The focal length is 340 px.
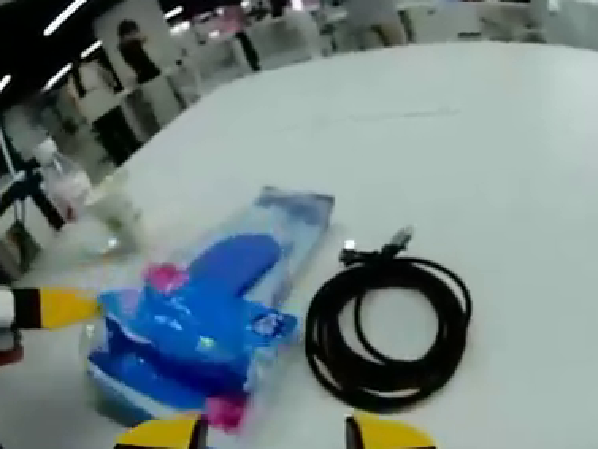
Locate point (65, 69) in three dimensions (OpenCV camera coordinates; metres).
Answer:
(-3.168, -2.306, 3.526)

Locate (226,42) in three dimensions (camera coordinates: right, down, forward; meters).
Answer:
(-0.575, -1.566, 2.514)

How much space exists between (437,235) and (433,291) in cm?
6.6

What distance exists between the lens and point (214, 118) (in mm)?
761

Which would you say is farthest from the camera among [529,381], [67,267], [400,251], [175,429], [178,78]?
[178,78]

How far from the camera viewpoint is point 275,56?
2485 mm

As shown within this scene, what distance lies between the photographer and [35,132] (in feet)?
11.640

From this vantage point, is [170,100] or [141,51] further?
[170,100]

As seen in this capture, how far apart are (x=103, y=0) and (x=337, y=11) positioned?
310.4 cm

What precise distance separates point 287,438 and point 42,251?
2.013ft

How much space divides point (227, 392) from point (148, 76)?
11.362ft

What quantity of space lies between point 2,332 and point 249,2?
353.9cm

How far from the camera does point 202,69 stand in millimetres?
2583

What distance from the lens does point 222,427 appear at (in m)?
0.178

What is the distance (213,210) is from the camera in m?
0.403

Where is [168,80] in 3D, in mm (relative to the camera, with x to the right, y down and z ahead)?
(-1249, -1470, 2958)

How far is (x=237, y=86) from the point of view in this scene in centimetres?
99.6

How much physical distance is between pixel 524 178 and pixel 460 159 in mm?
77

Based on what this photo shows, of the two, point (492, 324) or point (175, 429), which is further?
point (492, 324)

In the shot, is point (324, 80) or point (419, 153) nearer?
point (419, 153)

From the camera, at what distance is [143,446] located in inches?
2.76

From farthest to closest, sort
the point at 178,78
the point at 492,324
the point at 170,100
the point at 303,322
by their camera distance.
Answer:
the point at 170,100 → the point at 178,78 → the point at 303,322 → the point at 492,324

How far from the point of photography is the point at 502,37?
7.892 ft
